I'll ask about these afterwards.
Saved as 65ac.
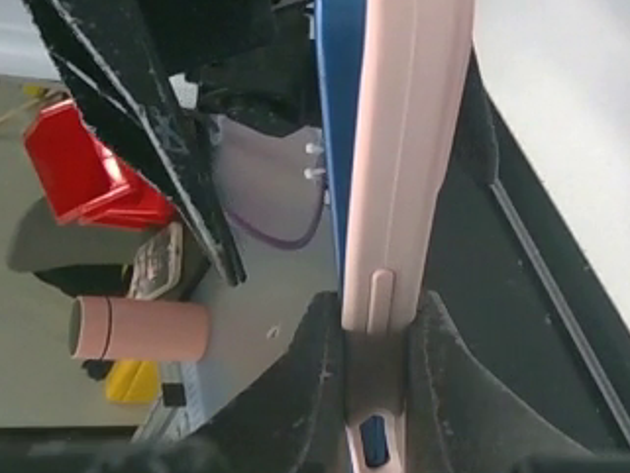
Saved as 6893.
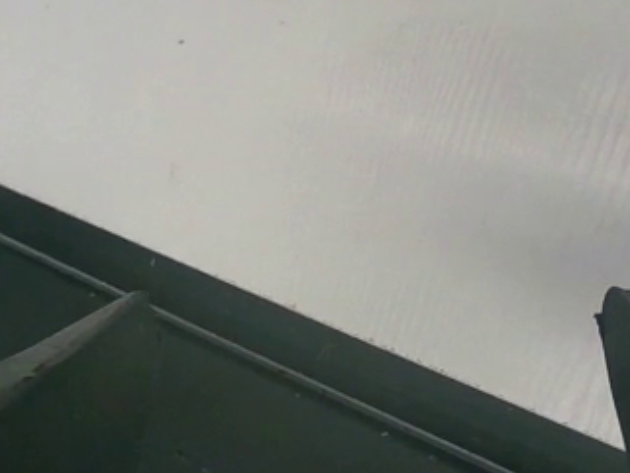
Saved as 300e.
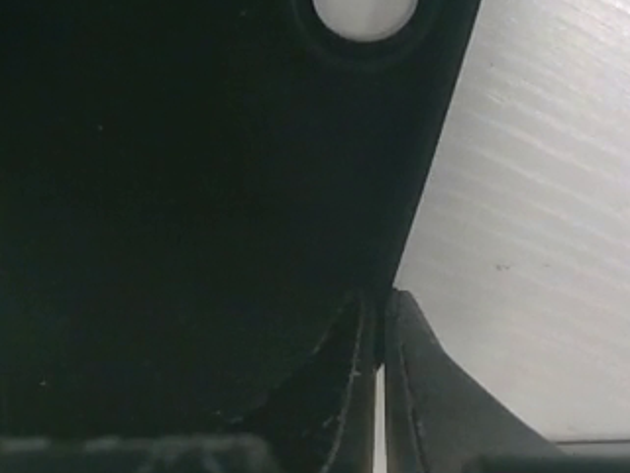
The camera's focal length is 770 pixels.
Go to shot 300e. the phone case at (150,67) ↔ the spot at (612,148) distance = 3.2 in
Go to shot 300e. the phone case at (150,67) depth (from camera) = 5.1 in
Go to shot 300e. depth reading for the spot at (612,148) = 5.3 in
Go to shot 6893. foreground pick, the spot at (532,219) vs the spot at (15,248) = the spot at (532,219)
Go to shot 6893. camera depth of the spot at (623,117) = 11.7 in
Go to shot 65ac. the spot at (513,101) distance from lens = 17.6 in
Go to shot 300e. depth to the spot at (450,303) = 6.2 in
